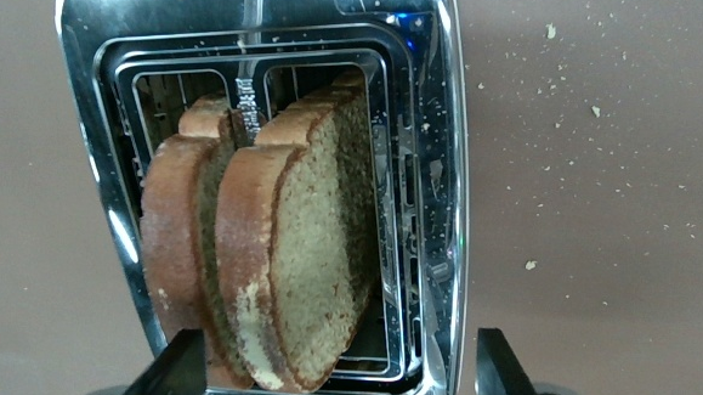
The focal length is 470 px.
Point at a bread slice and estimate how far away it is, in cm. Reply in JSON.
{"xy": [296, 208], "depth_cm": 15.6}
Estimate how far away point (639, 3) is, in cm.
30.5
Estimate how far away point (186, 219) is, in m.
0.155
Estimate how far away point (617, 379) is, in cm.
41.8
